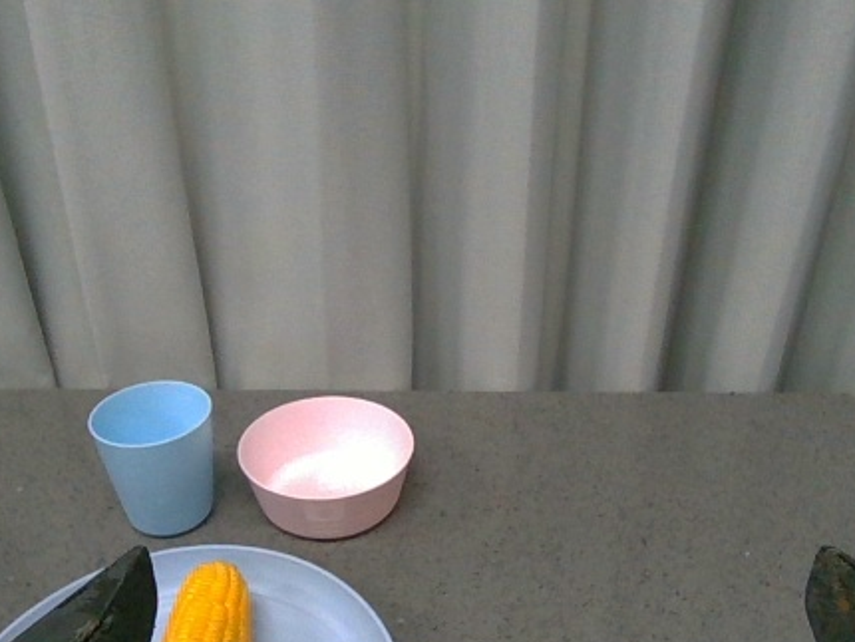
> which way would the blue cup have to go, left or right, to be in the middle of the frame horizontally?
right
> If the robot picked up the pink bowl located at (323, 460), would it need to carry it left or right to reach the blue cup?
left
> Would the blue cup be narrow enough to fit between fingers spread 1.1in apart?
nope
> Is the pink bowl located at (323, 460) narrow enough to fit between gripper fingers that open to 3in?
nope
